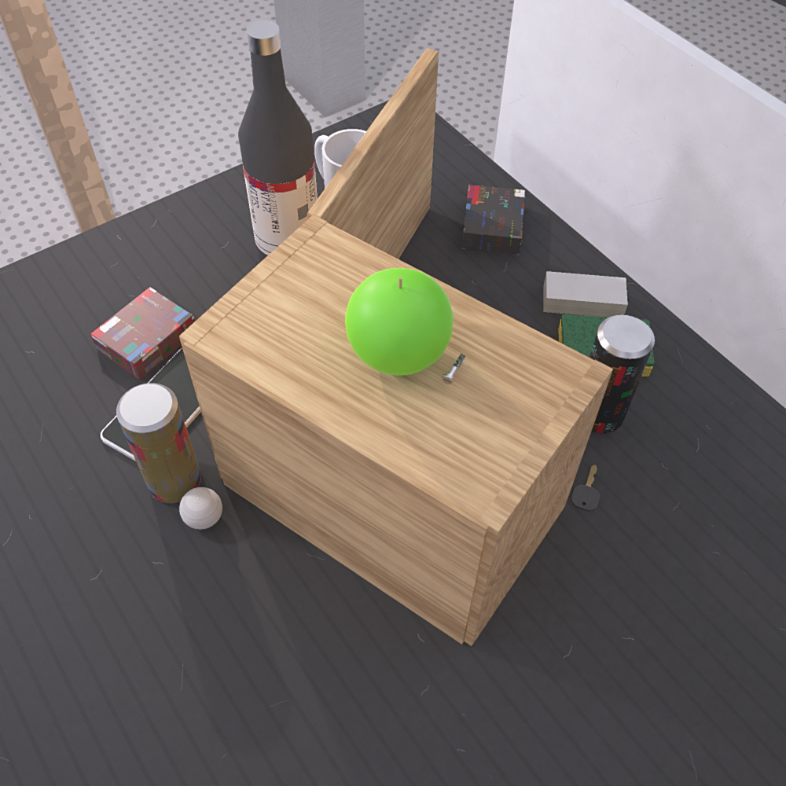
The can at pixel (159, 441) is how far from the box at pixel (494, 219)?

The distance is about 50 centimetres.

the depth at the box at pixel (494, 219)?

106 centimetres or so.

Ranking the can at pixel (159, 441) and the block at pixel (585, 295) by distance from the camera, which comes out farther?

My answer is the block.

Please determine how far apart the block at pixel (585, 295) and the key at pixel (586, 494) are.

That's roughly 25 centimetres.

Between the key at pixel (586, 494) and the spot at (405, 554), what's closest to the camera?

It's the spot at (405, 554).

